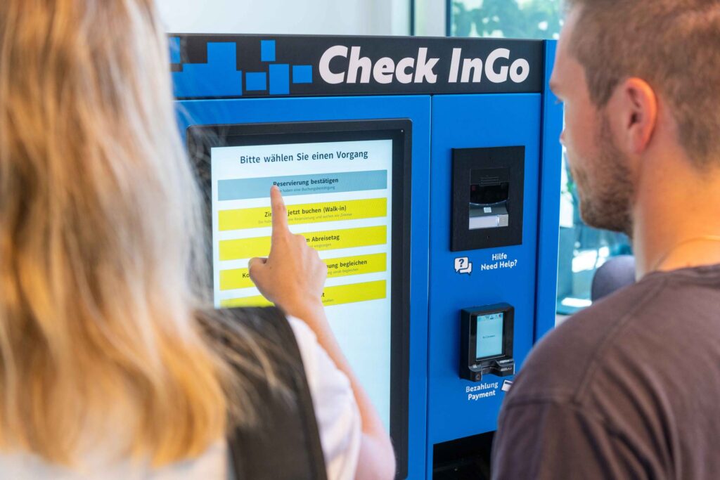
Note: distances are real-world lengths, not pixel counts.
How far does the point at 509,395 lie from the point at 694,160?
0.41 m

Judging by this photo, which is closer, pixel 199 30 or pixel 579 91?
pixel 579 91

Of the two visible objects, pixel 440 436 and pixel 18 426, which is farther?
pixel 440 436

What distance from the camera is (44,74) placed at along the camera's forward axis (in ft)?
2.47

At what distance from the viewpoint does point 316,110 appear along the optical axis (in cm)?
162

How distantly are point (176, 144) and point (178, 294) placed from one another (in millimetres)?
160

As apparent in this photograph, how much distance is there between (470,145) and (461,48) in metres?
0.21

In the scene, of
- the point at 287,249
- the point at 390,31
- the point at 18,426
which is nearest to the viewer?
the point at 18,426

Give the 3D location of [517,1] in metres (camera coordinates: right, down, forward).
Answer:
(0.75, -1.14, 3.86)

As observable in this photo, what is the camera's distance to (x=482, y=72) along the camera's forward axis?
180cm

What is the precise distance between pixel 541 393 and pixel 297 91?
89 cm

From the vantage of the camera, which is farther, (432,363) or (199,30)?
(199,30)

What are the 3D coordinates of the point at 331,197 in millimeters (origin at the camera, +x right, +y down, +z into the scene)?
(-59, -88, 1676)

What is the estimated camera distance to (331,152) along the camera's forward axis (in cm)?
166

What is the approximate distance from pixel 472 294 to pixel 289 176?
54 cm

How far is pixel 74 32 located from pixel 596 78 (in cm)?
74

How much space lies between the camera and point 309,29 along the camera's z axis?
12.0 feet

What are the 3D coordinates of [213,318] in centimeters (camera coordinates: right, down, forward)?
(-16, 9, 88)

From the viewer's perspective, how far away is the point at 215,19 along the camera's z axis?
10.8 ft

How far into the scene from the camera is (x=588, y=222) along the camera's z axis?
49.8 inches

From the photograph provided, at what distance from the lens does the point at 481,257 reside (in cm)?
188

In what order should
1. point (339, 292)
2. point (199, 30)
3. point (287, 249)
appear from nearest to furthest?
point (287, 249) < point (339, 292) < point (199, 30)

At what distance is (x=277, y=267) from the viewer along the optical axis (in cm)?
144
